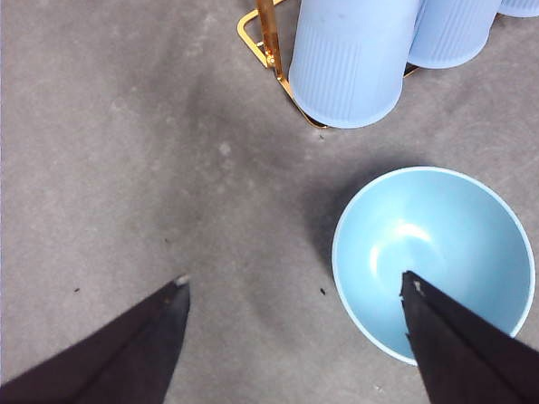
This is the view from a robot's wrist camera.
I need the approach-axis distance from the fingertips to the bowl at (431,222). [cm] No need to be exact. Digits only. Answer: 17
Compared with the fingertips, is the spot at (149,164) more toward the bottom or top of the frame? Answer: top
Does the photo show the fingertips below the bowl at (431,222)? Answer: yes
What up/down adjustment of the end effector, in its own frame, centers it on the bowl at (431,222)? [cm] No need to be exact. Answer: down: 6
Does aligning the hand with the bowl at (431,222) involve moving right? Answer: yes
